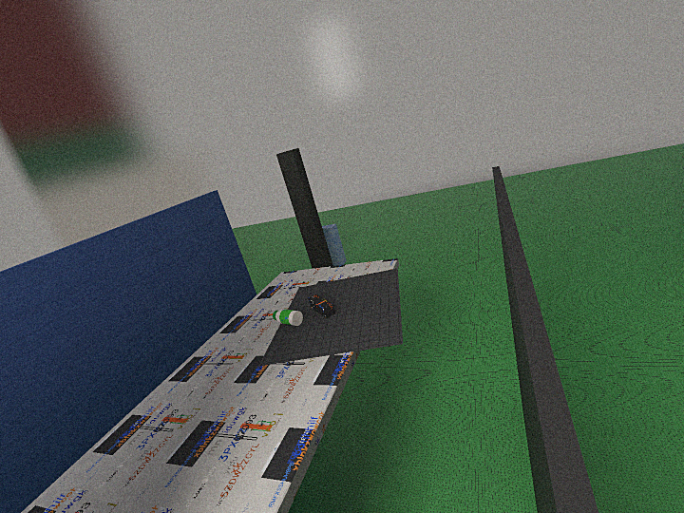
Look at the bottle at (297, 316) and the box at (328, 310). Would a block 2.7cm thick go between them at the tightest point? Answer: Yes
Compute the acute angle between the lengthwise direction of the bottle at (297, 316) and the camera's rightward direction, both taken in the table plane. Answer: 36°
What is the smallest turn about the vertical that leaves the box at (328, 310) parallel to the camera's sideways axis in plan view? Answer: 61°
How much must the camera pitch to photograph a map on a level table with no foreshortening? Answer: 71°
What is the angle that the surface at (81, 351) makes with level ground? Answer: 90°
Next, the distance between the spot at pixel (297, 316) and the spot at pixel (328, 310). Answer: 8.9cm
